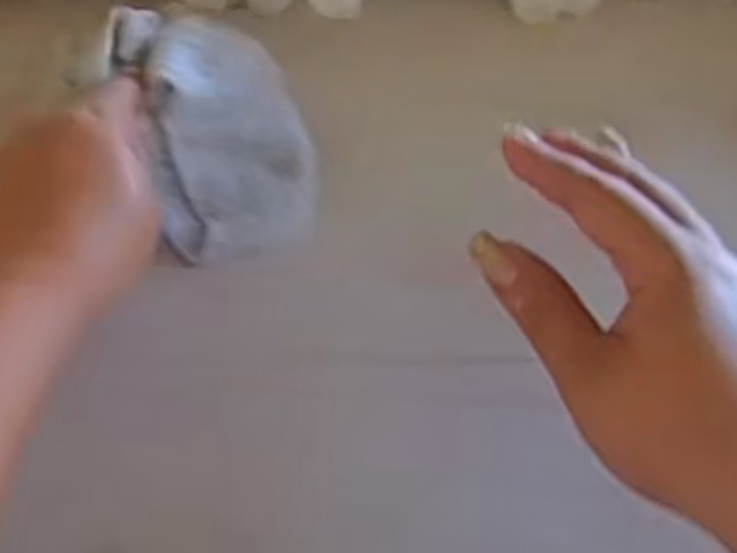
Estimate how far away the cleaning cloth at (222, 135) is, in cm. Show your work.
Opposite edges: (144, 9), (237, 257)
Real span ≈ 11.7 cm
Apparent span = sqrt((237 - 144)^2 + (257 - 9)^2) = 265 px
Focal length ≈ 1100 px
Distance = focal length * real span / apparent span = 1100 * 11.7 / 265 = 48.6 cm
